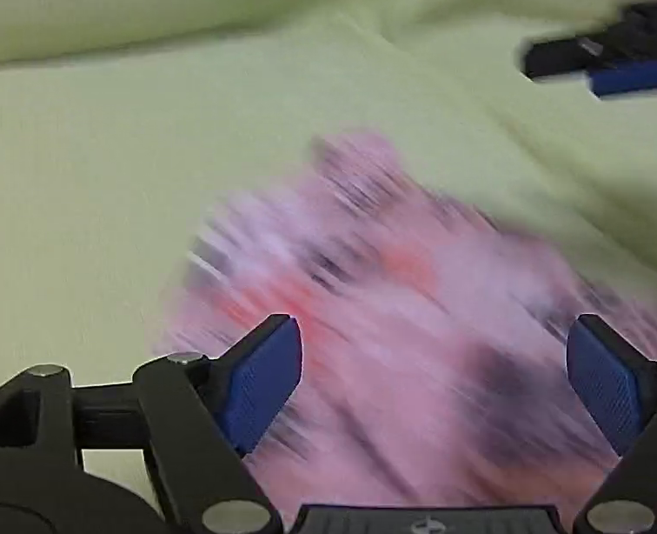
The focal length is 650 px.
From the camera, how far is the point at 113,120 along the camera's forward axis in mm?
411

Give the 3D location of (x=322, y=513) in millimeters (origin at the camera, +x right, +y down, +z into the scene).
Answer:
(-1, 27, 67)

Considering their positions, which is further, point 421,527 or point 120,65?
point 120,65

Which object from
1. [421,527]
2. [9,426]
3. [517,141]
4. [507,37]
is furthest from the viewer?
[507,37]

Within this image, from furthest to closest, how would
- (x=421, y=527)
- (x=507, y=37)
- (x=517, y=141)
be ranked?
(x=507, y=37), (x=517, y=141), (x=421, y=527)

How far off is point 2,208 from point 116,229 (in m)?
0.07

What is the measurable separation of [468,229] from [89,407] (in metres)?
0.25

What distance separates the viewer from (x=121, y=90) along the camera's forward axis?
1.463 feet

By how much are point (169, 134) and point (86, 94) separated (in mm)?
87

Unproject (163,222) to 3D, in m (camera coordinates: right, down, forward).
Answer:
(-0.087, -0.022, 0.337)

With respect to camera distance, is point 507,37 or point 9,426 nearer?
point 9,426

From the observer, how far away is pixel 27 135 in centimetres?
38.5

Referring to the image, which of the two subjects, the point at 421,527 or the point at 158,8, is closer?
the point at 421,527

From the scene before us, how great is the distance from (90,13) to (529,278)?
39.1cm

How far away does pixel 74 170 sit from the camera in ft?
1.19

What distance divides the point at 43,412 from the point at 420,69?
0.50 m

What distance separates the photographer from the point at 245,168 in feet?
1.26

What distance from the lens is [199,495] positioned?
0.235 feet

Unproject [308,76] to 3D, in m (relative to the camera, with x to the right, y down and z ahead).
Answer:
(-0.018, -0.148, 0.498)

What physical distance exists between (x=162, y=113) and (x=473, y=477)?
0.32 meters

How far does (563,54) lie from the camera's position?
0.940ft

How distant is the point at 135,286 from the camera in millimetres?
299

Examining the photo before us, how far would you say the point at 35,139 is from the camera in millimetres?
384
